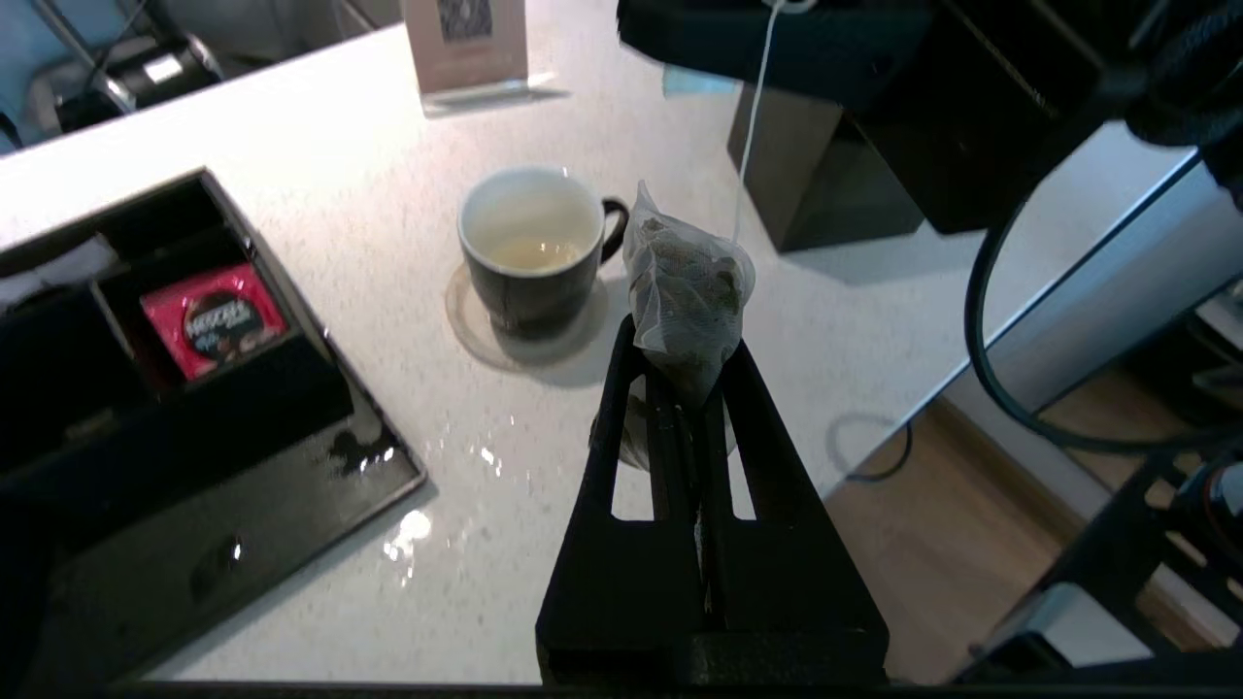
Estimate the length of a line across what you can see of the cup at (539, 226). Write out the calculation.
True span ≈ 10.5 cm
Opposite edges: (488, 312), (571, 174)
Apparent span = √((571 - 488)² + (312 - 174)²) = 161 px
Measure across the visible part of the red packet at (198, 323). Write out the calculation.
True span ≈ 6.5 cm
Opposite edges: (163, 341), (265, 290)
Apparent span = √((265 - 163)² + (341 - 290)²) = 114 px
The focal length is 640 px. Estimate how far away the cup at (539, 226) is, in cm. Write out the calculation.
Distance from the camera = focal length × true span / apparent span = 640 × 10.5 / 161 = 41.7 cm
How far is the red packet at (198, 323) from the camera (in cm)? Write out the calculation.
Distance from the camera = focal length × true span / apparent span = 640 × 6.5 / 114 = 36.5 cm
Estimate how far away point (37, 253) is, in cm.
34.7
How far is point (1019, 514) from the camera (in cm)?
123.5
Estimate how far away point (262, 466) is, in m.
0.393
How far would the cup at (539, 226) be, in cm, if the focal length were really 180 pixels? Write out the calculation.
Distance from the camera = focal length × true span / apparent span = 180 × 10.5 / 161 = 11.7 cm
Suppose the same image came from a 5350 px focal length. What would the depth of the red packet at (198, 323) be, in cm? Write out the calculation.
Distance from the camera = focal length × true span / apparent span = 5350 × 6.5 / 114 = 305.0 cm
